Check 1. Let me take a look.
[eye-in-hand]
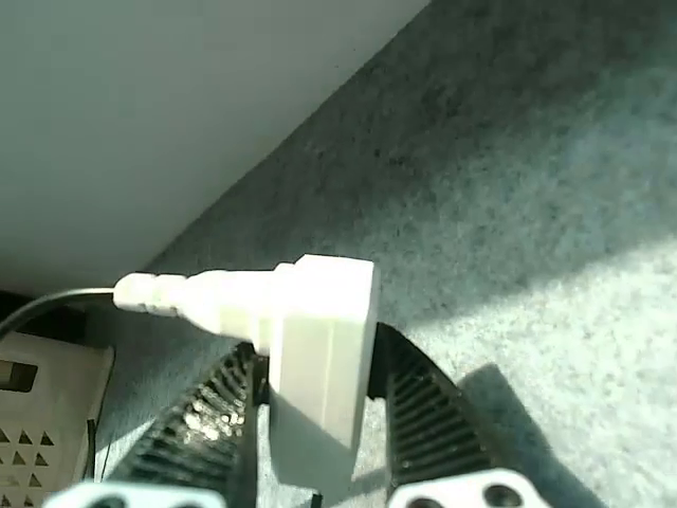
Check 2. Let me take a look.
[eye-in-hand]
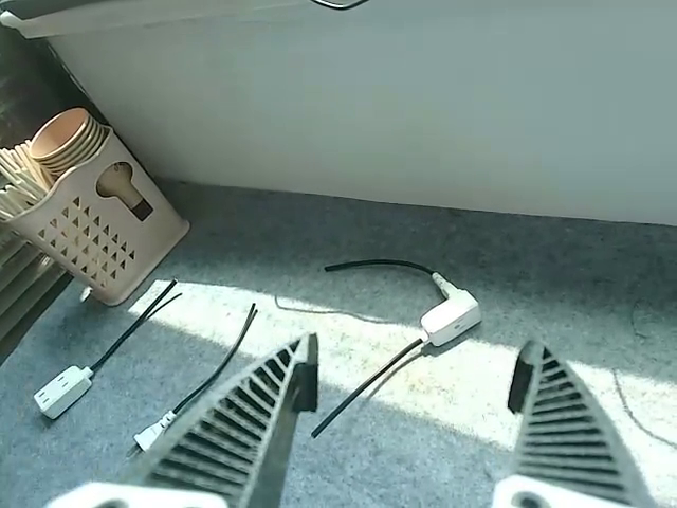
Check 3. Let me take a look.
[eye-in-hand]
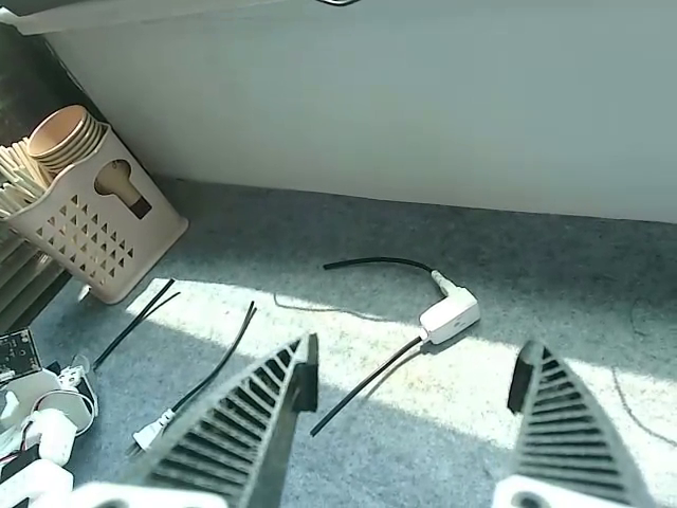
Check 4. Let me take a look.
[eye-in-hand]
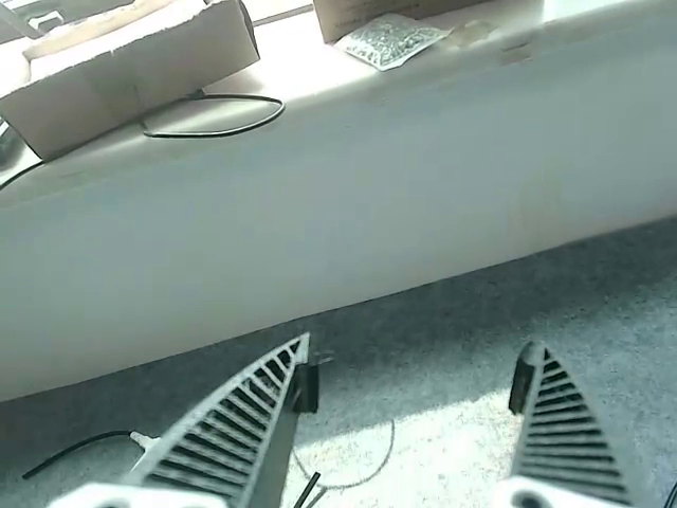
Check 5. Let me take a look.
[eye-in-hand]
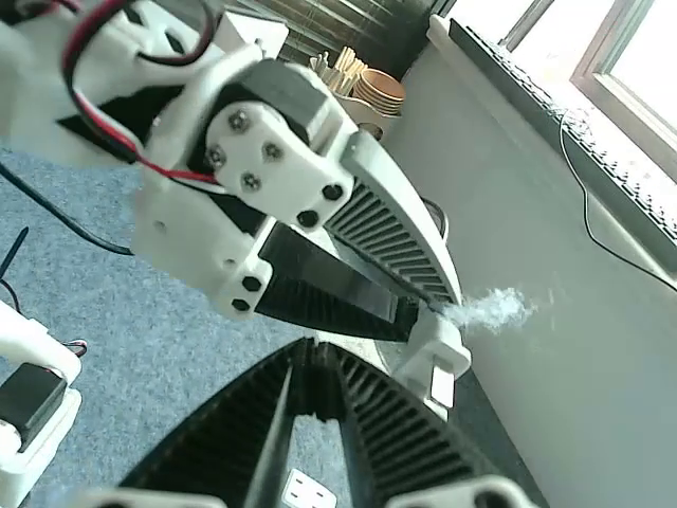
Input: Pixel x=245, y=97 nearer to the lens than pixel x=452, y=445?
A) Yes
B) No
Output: B)
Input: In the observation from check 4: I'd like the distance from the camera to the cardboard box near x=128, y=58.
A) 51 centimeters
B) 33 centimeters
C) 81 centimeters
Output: B)
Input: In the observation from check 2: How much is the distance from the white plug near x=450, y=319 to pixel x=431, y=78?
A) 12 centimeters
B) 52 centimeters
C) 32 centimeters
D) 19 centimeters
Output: D)
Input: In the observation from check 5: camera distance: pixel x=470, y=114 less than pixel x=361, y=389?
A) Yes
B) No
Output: B)
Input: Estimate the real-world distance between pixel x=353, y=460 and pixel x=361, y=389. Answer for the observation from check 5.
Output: 2 centimeters
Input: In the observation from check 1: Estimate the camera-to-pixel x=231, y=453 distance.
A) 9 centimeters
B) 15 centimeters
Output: A)
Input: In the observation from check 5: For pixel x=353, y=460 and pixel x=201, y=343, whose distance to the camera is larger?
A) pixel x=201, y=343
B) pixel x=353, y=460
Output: A)
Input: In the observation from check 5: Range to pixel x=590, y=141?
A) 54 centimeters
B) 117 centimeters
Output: A)
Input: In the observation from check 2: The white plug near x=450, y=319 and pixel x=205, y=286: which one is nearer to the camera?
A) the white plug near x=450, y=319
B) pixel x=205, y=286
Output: A)
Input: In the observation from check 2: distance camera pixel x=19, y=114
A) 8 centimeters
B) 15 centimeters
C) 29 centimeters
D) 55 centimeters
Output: D)
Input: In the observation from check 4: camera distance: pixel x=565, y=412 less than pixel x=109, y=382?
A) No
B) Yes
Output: B)
